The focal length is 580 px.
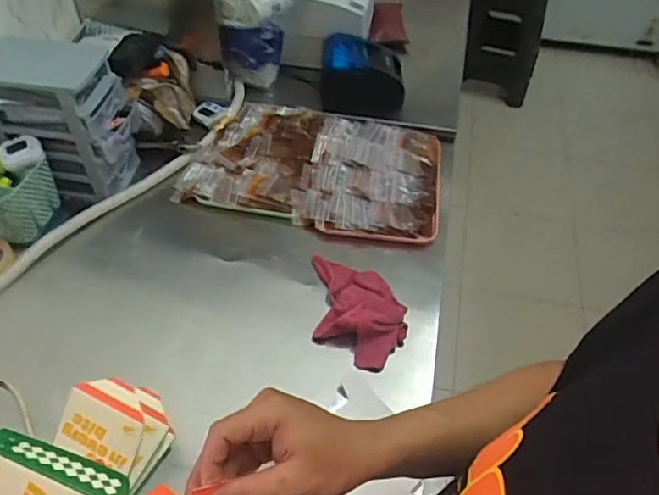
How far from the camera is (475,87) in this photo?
2.314 m

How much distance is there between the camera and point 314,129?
3.902 ft

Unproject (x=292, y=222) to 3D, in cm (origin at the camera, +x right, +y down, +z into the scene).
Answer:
(-6.5, -4.4, 101.8)

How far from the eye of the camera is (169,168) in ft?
3.523

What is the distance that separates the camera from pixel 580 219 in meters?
1.984

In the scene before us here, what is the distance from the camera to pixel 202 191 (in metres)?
1.057

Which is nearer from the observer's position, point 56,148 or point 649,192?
point 56,148

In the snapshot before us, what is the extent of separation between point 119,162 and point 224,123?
254 millimetres

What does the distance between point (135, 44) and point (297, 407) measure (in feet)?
3.048

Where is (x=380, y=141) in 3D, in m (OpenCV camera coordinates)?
(0.101, -0.208, 1.138)

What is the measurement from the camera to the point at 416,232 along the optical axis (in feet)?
3.259

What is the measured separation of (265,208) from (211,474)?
27.35 inches

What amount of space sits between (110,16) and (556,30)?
2043 mm

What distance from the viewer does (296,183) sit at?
1071mm

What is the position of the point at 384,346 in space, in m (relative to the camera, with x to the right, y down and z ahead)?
(0.080, 0.143, 0.835)

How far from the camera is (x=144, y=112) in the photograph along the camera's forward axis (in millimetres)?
1074

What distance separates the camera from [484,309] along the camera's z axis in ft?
6.023

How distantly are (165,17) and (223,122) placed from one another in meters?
0.247

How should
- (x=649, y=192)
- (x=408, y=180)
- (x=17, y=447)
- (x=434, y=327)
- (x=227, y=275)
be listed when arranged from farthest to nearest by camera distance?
1. (x=649, y=192)
2. (x=408, y=180)
3. (x=227, y=275)
4. (x=434, y=327)
5. (x=17, y=447)

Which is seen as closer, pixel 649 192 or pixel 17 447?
pixel 17 447

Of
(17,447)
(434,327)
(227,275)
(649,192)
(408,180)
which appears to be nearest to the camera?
(17,447)

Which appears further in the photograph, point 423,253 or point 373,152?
point 373,152

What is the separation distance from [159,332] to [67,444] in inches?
9.69
